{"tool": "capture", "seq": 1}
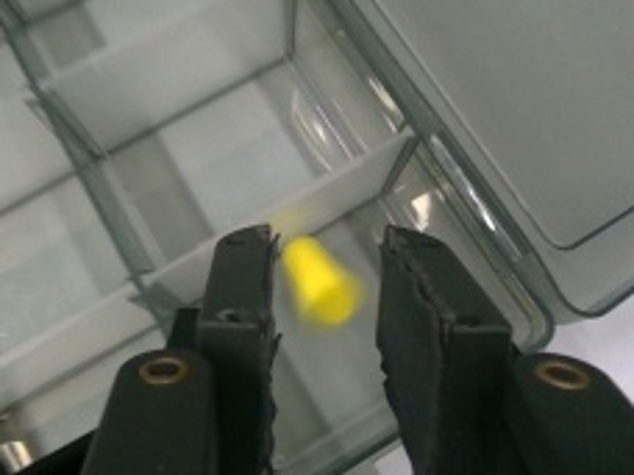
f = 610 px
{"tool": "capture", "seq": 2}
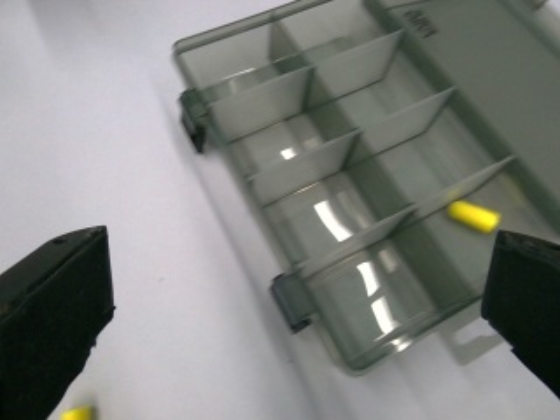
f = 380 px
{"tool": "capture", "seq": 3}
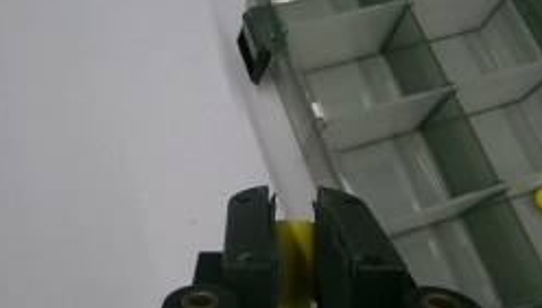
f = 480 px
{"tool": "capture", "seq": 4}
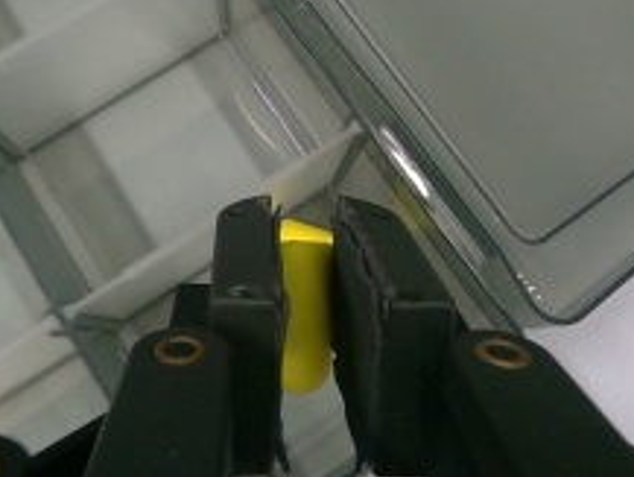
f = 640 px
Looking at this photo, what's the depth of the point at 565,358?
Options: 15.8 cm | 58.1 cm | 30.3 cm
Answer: 15.8 cm
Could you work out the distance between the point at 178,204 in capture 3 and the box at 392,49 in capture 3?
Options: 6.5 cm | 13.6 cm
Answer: 13.6 cm
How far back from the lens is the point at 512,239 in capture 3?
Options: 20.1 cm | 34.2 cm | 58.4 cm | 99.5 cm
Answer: 20.1 cm
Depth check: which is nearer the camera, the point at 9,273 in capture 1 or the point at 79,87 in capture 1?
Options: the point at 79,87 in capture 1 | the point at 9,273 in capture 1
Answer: the point at 79,87 in capture 1
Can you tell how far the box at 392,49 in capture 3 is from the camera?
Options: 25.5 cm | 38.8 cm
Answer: 25.5 cm
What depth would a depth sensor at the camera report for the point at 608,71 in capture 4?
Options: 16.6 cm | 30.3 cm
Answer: 16.6 cm
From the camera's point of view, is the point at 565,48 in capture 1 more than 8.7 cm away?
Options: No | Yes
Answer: Yes
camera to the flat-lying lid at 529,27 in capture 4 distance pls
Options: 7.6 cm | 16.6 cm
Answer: 16.6 cm
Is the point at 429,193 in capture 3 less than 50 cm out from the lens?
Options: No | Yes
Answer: Yes
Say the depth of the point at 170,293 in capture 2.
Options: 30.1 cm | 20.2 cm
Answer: 20.2 cm
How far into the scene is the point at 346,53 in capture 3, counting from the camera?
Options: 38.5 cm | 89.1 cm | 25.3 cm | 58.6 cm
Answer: 25.3 cm
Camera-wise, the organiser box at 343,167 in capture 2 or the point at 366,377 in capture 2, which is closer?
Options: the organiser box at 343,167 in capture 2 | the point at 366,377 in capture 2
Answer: the point at 366,377 in capture 2
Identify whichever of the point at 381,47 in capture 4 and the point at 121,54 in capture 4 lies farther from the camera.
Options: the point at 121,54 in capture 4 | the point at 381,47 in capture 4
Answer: the point at 381,47 in capture 4
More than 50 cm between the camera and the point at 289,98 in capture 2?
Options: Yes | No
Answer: No
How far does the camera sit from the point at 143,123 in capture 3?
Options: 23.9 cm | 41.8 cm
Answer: 23.9 cm
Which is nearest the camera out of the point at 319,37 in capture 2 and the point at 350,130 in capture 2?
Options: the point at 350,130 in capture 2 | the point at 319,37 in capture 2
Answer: the point at 350,130 in capture 2
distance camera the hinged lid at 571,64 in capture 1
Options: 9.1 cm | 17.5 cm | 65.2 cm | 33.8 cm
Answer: 17.5 cm
